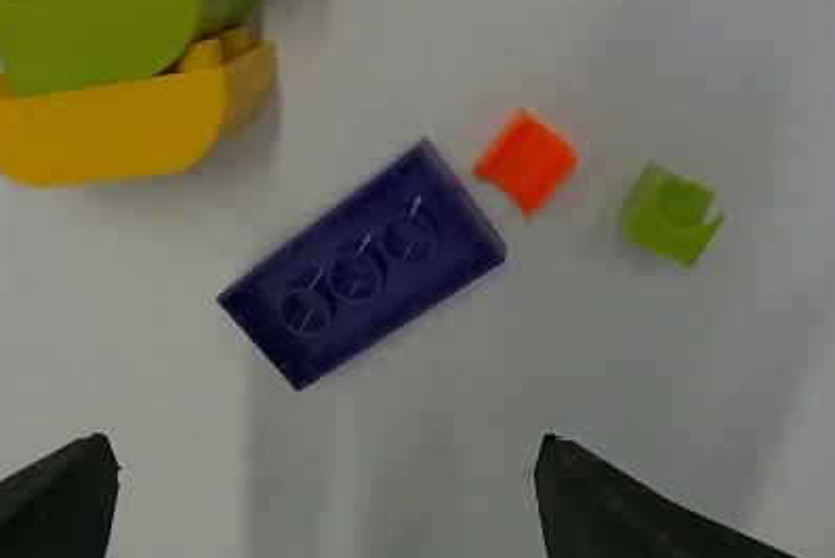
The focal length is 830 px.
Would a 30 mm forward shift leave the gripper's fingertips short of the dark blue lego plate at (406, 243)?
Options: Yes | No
Yes

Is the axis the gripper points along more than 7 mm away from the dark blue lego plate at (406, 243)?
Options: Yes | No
Yes

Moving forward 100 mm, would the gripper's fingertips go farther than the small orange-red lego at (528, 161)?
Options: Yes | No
Yes

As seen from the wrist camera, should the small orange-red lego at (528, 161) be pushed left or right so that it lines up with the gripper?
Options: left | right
left

